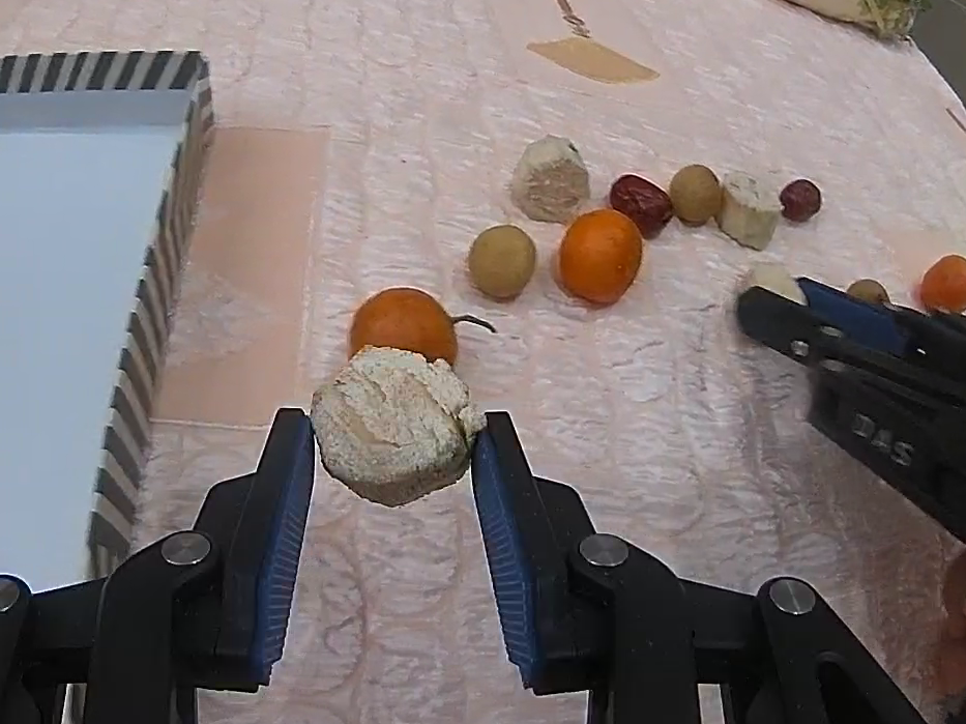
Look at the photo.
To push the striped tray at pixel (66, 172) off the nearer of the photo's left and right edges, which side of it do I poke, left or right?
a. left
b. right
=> b.
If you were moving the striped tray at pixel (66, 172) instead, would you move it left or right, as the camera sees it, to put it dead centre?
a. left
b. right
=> b.
